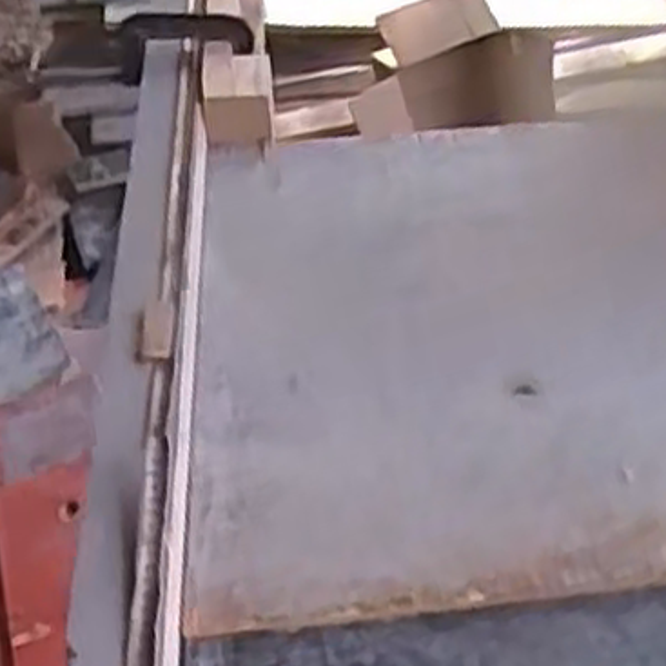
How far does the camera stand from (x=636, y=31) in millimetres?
2457

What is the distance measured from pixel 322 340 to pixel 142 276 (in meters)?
0.160

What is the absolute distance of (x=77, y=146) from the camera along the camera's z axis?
2.510m

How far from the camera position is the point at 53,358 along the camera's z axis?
81.58 inches

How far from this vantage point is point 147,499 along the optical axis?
831 millimetres

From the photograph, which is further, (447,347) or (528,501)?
(447,347)

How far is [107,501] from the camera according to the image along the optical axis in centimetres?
83.4

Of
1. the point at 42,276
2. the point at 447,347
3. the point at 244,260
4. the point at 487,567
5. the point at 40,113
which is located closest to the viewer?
the point at 487,567

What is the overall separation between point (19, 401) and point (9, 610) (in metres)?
0.386

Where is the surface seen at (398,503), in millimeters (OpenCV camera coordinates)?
(46, 118, 874)

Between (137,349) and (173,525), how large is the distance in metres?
0.174

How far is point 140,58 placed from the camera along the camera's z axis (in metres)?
1.312

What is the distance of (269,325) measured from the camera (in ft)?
3.434

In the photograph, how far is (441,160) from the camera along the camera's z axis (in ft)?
3.941

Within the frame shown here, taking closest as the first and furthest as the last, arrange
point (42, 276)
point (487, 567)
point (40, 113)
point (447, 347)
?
point (487, 567)
point (447, 347)
point (42, 276)
point (40, 113)

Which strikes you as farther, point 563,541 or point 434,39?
point 434,39

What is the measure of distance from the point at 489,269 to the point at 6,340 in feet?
4.117

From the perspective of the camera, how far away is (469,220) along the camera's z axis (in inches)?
44.58

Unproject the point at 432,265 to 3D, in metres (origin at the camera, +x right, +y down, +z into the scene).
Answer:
(0.084, -0.056, 1.060)

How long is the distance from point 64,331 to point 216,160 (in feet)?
3.101

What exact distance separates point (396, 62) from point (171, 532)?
150.3 centimetres

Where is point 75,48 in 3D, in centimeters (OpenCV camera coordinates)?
(-49.2, -55.1, 254.8)

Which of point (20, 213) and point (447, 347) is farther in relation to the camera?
point (20, 213)
